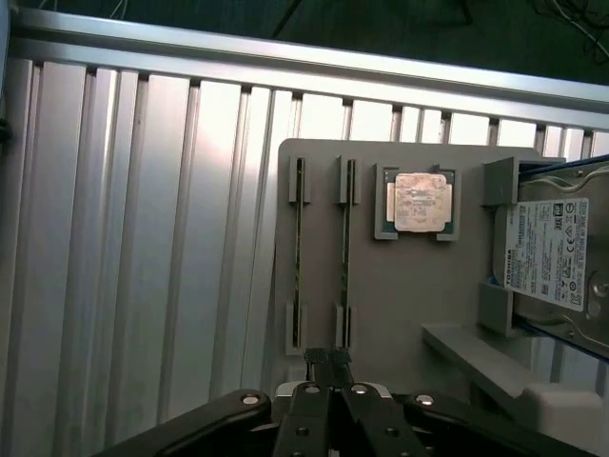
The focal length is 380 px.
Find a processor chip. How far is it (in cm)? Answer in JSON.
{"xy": [423, 194], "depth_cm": 27.7}
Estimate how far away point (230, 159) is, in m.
0.29
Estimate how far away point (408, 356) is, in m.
0.29
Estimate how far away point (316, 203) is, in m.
0.29
